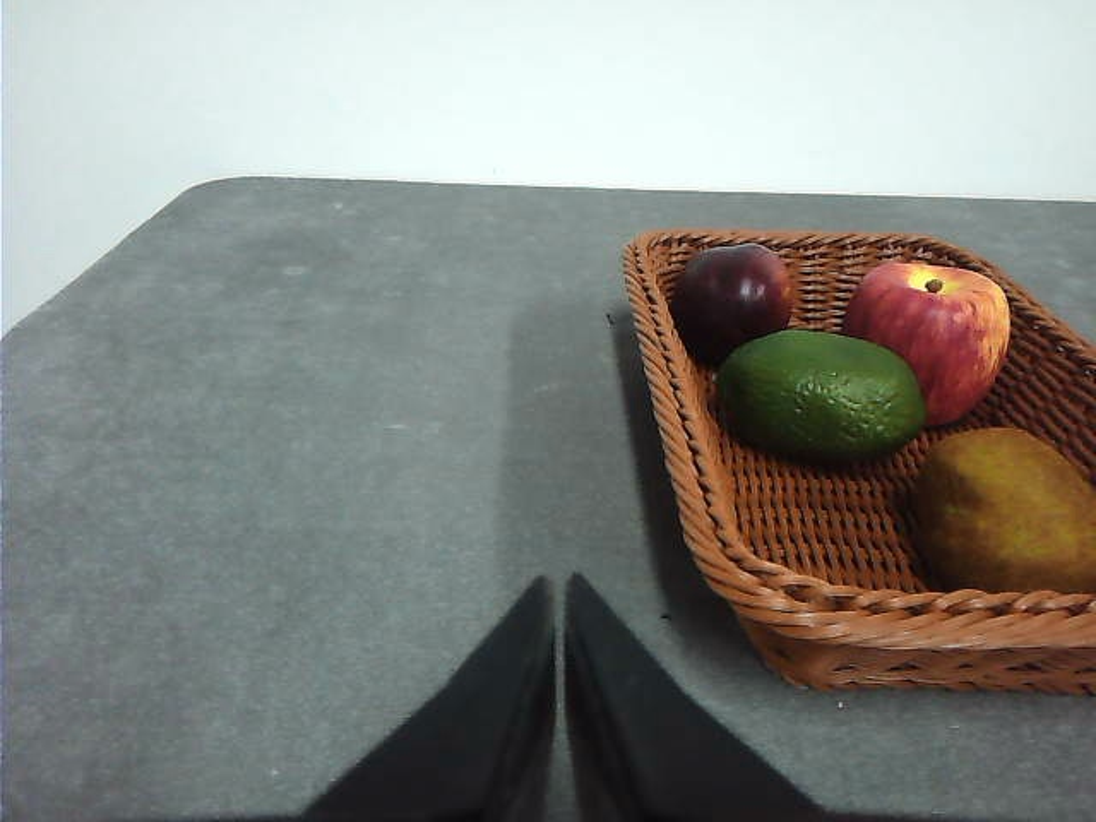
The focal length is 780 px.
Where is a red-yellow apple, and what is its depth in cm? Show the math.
Position in the image: (930, 331)
Endpoints: (882, 264), (990, 386)
Apparent size = √((990 - 882)² + (386 - 264)²) = 163 px
Actual size ≈ 7.2 cm
Distance from the camera = focal length · actual size / apparent size = 780 · 7.2 / 163 = 34.5 cm
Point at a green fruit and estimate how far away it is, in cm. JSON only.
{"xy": [821, 394], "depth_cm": 31.0}
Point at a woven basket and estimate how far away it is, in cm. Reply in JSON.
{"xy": [804, 591], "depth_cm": 20.4}
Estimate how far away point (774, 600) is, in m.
0.204
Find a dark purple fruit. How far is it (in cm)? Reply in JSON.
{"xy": [730, 297], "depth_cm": 37.8}
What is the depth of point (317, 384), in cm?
39.6
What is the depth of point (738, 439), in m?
0.348
